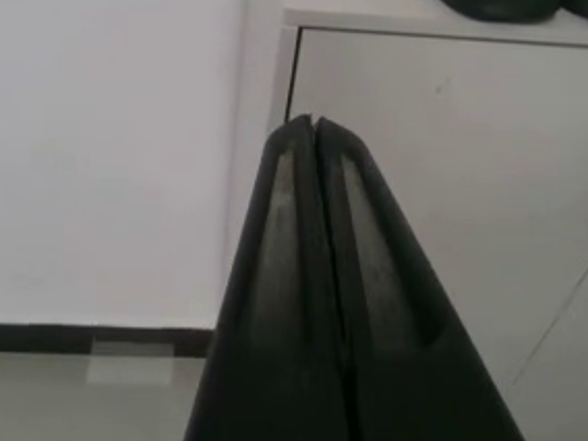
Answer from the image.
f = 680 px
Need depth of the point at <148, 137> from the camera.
Approx. 81.1 centimetres.
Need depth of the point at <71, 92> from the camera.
Approx. 75.6 centimetres.
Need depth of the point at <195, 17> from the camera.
Approx. 70.4 centimetres.
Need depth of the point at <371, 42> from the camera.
Approx. 38.7 centimetres.
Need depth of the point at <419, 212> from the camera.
Approx. 49.7 centimetres.
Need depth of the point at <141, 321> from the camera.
Approx. 108.2 centimetres.
